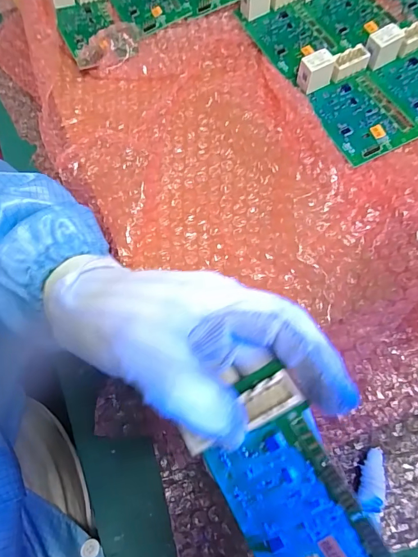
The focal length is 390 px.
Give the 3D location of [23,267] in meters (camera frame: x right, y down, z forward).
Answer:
(-0.111, -0.006, 0.222)

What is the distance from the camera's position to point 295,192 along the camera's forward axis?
0.287m

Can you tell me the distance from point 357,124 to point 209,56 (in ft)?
0.448

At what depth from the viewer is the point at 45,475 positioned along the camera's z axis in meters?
0.370

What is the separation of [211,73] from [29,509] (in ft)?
1.396

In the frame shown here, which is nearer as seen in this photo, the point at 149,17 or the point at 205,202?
the point at 205,202

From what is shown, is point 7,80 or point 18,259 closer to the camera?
point 18,259

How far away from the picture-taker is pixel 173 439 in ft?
0.886

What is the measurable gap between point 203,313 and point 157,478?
0.511ft

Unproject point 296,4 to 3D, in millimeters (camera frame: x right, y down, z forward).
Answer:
(76, -248, 394)

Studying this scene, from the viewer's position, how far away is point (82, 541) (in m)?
0.364

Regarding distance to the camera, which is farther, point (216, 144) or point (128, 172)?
point (216, 144)

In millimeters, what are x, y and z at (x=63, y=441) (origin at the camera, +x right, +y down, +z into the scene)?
(-176, 196, 435)

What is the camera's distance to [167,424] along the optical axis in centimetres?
27.4

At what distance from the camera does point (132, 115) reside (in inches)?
13.40

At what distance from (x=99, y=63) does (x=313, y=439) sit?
1.165 ft

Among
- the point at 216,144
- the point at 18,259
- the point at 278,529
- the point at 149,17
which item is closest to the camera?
the point at 278,529

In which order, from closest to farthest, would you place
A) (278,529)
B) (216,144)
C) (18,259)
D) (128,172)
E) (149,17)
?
(278,529) < (18,259) < (128,172) < (216,144) < (149,17)

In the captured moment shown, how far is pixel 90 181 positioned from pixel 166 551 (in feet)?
0.867

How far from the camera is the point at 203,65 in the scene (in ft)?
1.165

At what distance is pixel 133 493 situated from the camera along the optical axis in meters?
0.262

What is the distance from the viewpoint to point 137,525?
253 millimetres

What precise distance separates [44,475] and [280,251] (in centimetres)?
32.0
